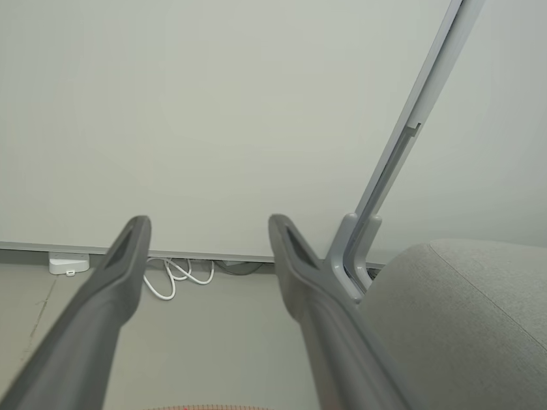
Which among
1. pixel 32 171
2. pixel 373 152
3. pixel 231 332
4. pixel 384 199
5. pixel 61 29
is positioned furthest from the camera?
pixel 384 199

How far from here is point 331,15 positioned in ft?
2.066

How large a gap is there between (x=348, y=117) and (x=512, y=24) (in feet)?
1.338

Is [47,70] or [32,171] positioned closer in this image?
[47,70]

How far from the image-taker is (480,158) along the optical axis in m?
0.941

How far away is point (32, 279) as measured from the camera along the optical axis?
655mm

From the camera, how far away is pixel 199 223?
2.530 feet

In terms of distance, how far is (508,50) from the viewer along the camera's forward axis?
0.792 meters

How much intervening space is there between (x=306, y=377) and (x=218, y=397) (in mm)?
200

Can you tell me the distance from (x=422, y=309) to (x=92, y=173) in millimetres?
678

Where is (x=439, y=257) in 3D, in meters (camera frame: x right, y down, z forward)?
(0.290, 0.092, 0.612)

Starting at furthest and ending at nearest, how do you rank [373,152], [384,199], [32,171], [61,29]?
[384,199], [373,152], [32,171], [61,29]

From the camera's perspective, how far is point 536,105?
899 mm

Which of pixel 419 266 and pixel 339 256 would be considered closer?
pixel 419 266

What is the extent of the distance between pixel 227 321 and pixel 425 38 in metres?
0.763

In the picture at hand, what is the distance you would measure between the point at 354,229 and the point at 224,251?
0.370 m

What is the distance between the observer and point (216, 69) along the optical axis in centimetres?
60.7

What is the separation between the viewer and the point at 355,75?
70.9 cm

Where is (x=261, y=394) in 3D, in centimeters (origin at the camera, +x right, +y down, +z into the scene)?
(-2.4, 36.9, 61.8)

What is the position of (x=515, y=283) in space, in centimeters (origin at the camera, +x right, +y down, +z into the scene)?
(36.9, 12.0, 54.1)

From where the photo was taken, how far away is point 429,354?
1.800ft

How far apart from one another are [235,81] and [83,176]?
37.7cm

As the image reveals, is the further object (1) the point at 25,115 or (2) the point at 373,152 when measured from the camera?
(2) the point at 373,152
